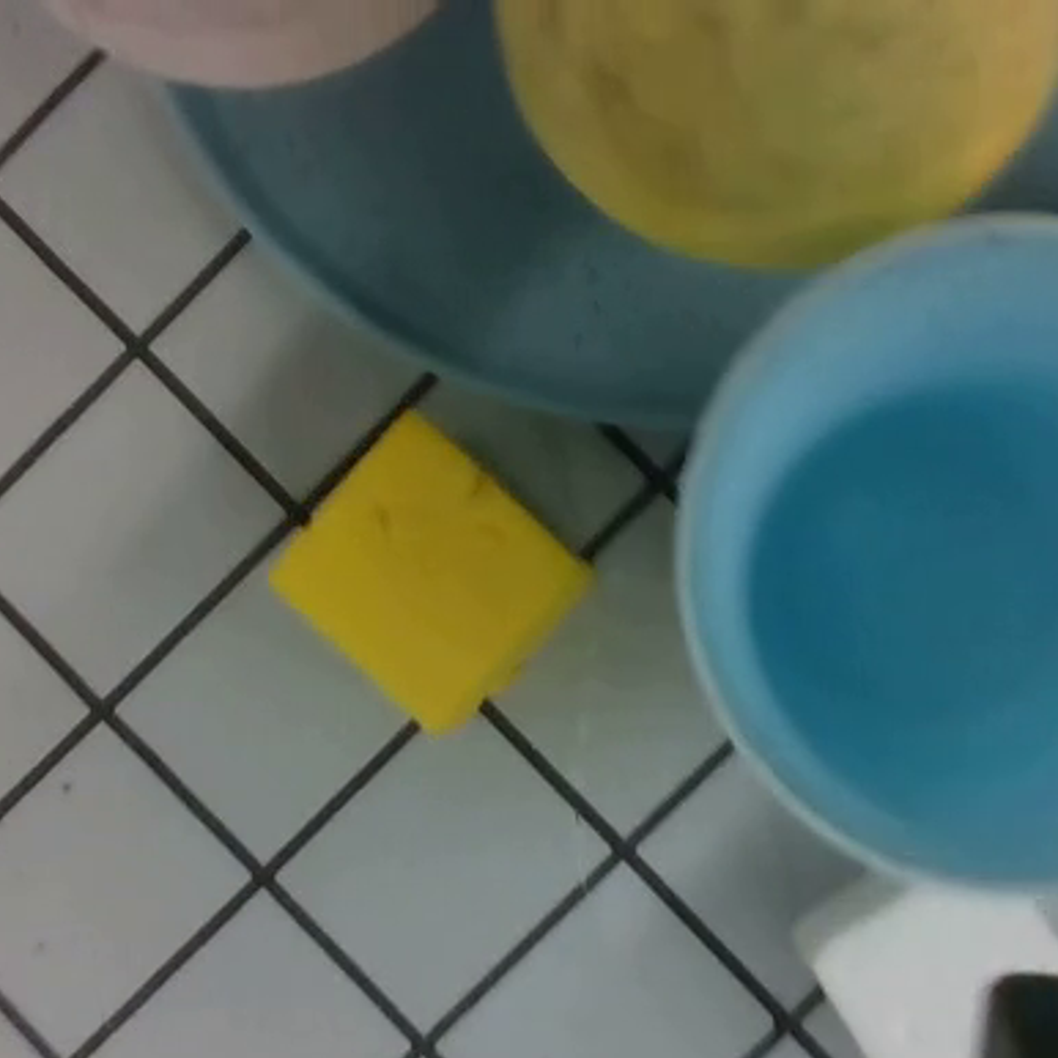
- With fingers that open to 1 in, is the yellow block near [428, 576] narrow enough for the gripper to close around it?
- no
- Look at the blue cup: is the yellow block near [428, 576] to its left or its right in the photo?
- left
